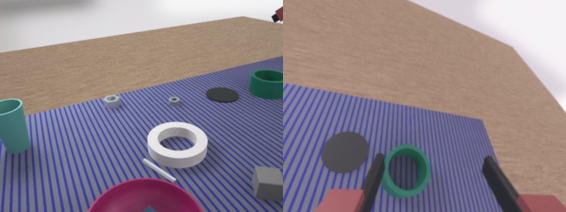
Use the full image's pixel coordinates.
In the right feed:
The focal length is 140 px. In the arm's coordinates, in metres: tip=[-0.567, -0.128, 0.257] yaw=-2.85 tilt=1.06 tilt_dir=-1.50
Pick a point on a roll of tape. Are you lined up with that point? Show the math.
Roll of tape: pixel (420, 166)
Going straight down, the gripper lands at: (383, 193)
Gap right in the picture ≈ 0.068 m
Gap up in the picture ≈ 0.052 m
Picture right, in the arm's axes = (cos(yaw), sin(yaw)) = (cos(-2.85), sin(-2.85)) = (-0.958, -0.287)
Picture up, in the arm's axes = (-sin(yaw), cos(yaw)) = (0.287, -0.958)
Move = gap right × picture right + gap up × picture up = 0.068 × (-0.958, -0.287) + 0.052 × (0.287, -0.958) = (-0.050, -0.069) m
Target = tip + move = (-0.567, -0.128) + (-0.050, -0.069) = (-0.617, -0.197) m
Length of the move = √((-0.050)² + (-0.069)²) = 0.085 m
Lined up (within 0.02 m)? 0.085 ≥ 0.02, so no
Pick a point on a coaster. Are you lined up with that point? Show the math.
Coaster: pixel (345, 152)
Going straight down, the gripper lands at: (383, 193)
Gap right in the picture ≈ -0.090 m
Gap up in the picture ≈ 0.067 m
Picture right, in the arm's axes = (cos(yaw), sin(yaw)) = (cos(-2.85), sin(-2.85)) = (-0.958, -0.287)
Picture up, in the arm's axes = (-sin(yaw), cos(yaw)) = (0.287, -0.958)
Move = gap right × picture right + gap up × picture up = -0.090 × (-0.958, -0.287) + 0.067 × (0.287, -0.958) = (0.105, -0.038) m
Target = tip + move = (-0.567, -0.128) + (0.105, -0.038) = (-0.462, -0.166) m
Length of the move = √(0.105² + (-0.038)²) = 0.112 m
Lined up (within 0.02 m)? 0.112 ≥ 0.02, so no
